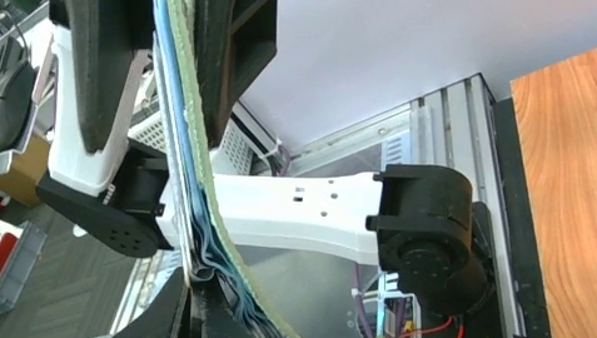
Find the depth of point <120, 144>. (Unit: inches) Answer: Close to 18.0 in.
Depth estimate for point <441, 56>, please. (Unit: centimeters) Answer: Looks like 69.8 cm.
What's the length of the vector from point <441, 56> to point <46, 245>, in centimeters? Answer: My estimate is 332.7 cm.
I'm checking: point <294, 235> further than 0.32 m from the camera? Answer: yes
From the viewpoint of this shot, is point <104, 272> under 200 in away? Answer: yes
